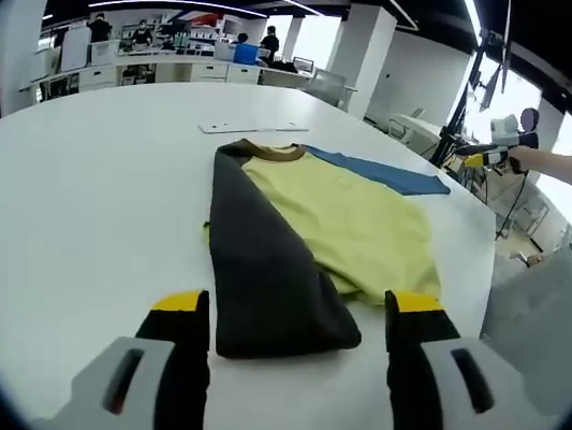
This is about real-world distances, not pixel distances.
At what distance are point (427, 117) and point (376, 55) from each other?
5.538 feet

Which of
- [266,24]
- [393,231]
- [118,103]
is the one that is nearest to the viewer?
[393,231]

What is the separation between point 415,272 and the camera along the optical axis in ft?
0.726

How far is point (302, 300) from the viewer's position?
157 mm

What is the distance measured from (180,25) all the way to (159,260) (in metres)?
6.277

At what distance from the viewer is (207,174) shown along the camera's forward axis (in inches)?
12.33

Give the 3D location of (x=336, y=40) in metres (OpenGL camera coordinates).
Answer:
(1.147, 4.032, -4.026)

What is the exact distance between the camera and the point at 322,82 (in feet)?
8.776

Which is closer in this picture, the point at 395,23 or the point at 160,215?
the point at 160,215

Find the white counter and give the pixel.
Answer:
(81, 203)

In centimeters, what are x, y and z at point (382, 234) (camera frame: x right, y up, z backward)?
(13.2, -2.9, -29.0)

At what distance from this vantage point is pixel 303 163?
1.322 feet

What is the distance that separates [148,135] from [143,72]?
4566mm

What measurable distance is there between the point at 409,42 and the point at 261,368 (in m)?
5.722

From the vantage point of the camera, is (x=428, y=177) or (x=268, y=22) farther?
(x=268, y=22)

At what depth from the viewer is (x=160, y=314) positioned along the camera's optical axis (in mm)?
81

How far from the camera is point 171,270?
0.185 m

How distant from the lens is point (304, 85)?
9.146 feet
